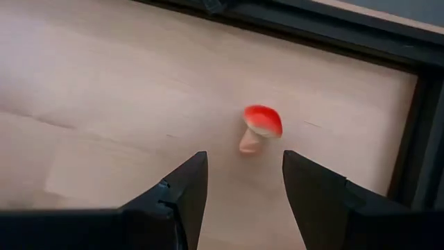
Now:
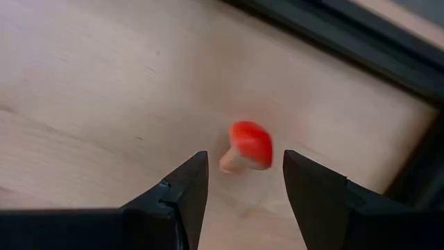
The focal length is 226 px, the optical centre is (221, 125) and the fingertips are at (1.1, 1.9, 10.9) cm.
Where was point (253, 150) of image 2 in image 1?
[265, 125]
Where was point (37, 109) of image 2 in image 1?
[92, 124]
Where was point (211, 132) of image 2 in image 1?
[230, 119]
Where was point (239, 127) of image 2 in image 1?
[252, 107]
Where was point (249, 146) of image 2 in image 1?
[261, 123]
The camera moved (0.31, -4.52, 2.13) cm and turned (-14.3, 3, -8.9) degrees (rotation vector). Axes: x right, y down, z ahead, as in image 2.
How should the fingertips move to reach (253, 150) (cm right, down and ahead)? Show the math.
In image 1: (265, 125)
Lens distortion: small
Corrected for the turn = (265, 125) rotated by (14.3, -3, 8.9) degrees = (258, 74)
Parallax in y = 74 − 150 = -76 px
Pixels from centre = 74 − 125 = -51 px
Depth = (focal length × move down − pixels from centre × move ahead) / parallax = (226 × (-4.52) − (-51) × 2.13) / (-76) = (-1021.52 − (-108.63)) / (-76) = -912.89 / (-76) = 12.0 cm
Right of the camera = (x − centre x) × depth / focal length = (253 − 221) × 12.0 / 226 = 1.7 cm
Down from the camera = (y − centre y) × depth / focal length = (150 − 125) × 12.0 / 226 = 1.3 cm
Offset = (right, down, depth) − fingertips = (1.7, 1.3, 12.0) − (1.1, 1.9, 10.9) = (0.6, -0.6, 1.1) cm
Would closing now pinch that exact spot? maybe
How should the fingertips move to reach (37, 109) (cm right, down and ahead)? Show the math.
In image 1: (92, 124)
Lens distortion: small
Corrected for the turn = (92, 124) rotated by (14.3, -3, 8.9) degrees = (76, 43)
Parallax in y = 43 − 109 = -66 px
Pixels from centre = 43 − 125 = -82 px
Depth = (focal length × move down − pixels from centre × move ahead) / parallax = (226 × (-4.52) − (-82) × 2.13) / (-66) = (-1021.52 − (-174.66)) / (-66) = -846.86 / (-66) = 12.8 cm
Right of the camera ≈ -10.6 cm
Down from the camera ≈ -0.9 cm
Offset = (right, down, depth) − fingertips = (-10.6, -0.9, 12.8) − (1.1, 1.9, 10.9) = (-11.7, -2.8, 1.9) cm
Would closing now pinch that exact spot? no
